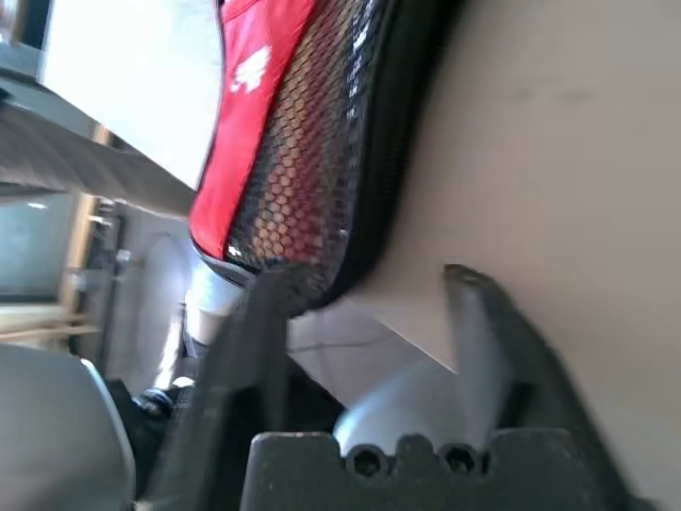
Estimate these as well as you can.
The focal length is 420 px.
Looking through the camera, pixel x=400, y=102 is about 5.1 inches away.
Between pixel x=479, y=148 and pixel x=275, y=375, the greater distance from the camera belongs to pixel x=479, y=148.
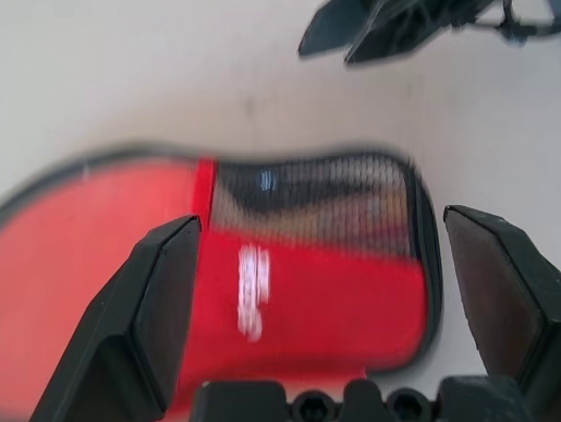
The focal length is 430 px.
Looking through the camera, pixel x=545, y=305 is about 2.9 inches away.
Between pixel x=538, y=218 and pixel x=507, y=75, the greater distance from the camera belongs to pixel x=507, y=75.
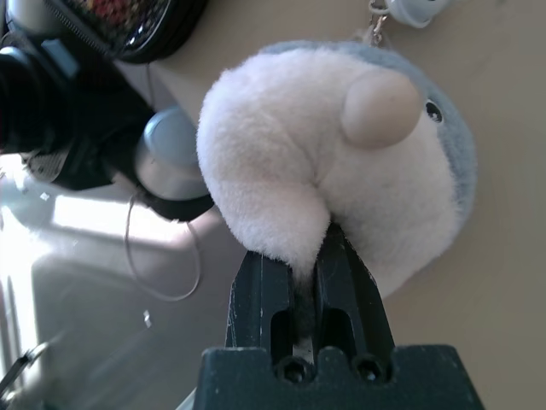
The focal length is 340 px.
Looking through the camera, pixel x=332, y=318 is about 3.5 inches away.
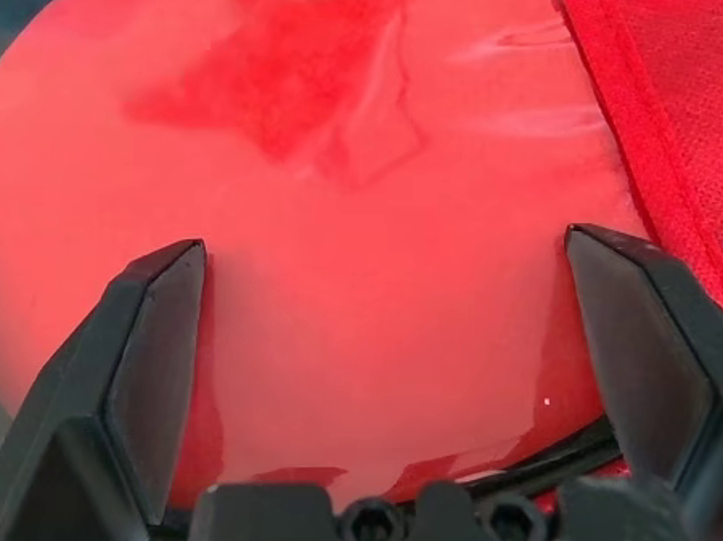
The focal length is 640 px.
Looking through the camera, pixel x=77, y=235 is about 5.1 inches away.
